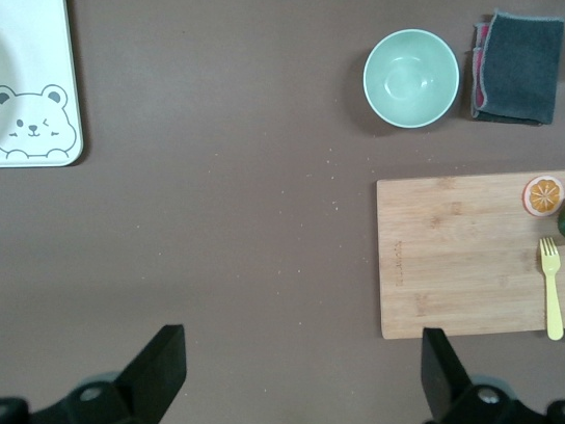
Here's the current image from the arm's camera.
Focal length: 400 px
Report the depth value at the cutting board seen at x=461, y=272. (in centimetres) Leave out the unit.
58.0
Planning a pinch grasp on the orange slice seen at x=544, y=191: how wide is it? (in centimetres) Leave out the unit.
5.7
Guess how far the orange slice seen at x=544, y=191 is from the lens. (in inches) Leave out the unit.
22.0
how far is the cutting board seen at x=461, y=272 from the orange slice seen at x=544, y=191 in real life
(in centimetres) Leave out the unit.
16.2
